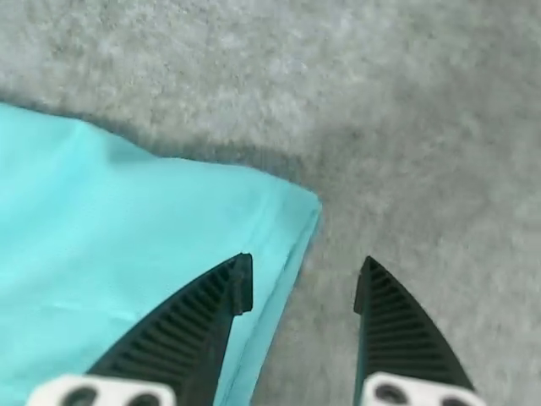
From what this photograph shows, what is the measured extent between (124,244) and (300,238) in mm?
78

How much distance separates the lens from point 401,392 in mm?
74

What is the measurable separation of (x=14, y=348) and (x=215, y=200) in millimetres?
120

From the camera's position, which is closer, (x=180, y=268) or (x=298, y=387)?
(x=180, y=268)

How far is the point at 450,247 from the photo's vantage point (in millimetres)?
185

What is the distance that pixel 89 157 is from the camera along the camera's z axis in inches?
6.19

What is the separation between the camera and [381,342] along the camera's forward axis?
0.295 ft

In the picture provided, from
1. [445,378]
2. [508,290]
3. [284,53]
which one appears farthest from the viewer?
[508,290]

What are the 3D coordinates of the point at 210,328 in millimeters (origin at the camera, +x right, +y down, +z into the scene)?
(-17, 31, 96)

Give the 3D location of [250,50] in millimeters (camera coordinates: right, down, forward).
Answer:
(-11, -61, 152)

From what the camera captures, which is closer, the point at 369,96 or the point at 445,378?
the point at 445,378

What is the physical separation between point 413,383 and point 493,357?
166 mm

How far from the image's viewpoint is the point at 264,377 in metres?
0.198

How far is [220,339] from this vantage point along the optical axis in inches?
4.09

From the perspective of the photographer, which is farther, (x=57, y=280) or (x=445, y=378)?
(x=57, y=280)

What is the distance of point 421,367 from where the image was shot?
0.082 metres

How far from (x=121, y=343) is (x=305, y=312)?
115 millimetres

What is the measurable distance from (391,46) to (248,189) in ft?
0.274

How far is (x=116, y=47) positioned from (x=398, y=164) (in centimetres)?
12.6

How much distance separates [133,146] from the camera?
0.159 metres

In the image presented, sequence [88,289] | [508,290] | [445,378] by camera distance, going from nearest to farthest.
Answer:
1. [445,378]
2. [88,289]
3. [508,290]

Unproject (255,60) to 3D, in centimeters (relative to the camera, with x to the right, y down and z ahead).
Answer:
(-0.9, -5.7, 15.3)

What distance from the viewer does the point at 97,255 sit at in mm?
169
